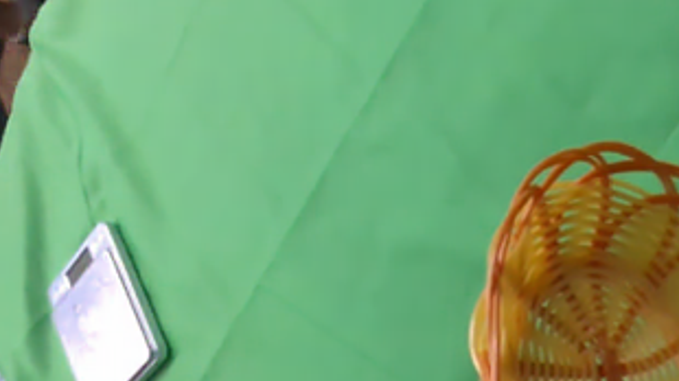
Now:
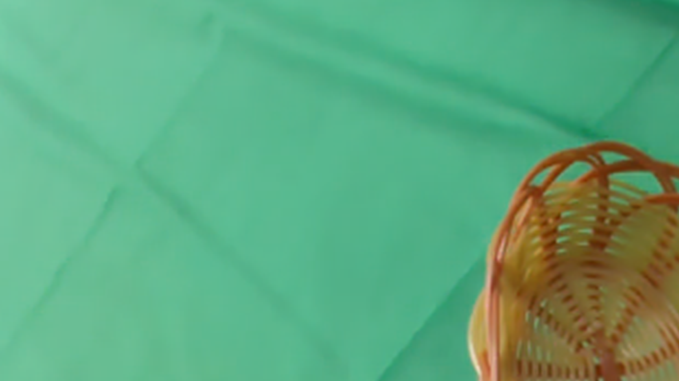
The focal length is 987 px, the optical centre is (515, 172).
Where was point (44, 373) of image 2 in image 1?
[179, 106]
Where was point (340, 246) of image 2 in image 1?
out of view
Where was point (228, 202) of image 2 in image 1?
out of view
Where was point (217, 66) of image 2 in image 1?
out of view
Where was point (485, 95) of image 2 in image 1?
out of view
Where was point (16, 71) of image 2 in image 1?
out of view
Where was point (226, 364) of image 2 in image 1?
[288, 83]
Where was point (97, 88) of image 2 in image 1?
out of view
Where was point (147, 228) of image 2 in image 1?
out of view
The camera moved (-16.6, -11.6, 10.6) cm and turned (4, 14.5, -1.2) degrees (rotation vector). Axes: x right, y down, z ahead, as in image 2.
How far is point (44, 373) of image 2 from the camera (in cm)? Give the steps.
Same point in image 1: (179, 106)
Lens distortion: small
Without the rotation = (179, 106) rotated by (-4, -14.5, 1.2) degrees = (-131, 160)
Parallax in y = 160 − 373 = -213 px
Pixels from centre = 160 − 172 = -12 px
Depth = (focal length × move down − pixels from centre × move ahead) ÷ parallax = (987 × (-11.6) − (-12) × 10.6) ÷ (-213) = (-11449.2 − (-127.2)) ÷ (-213) = -11322 ÷ (-213) = 53.2 cm
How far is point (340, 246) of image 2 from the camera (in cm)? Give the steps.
Same point in image 1: out of view, so can't triangulate
Depth by eye ≈ 47.6 cm
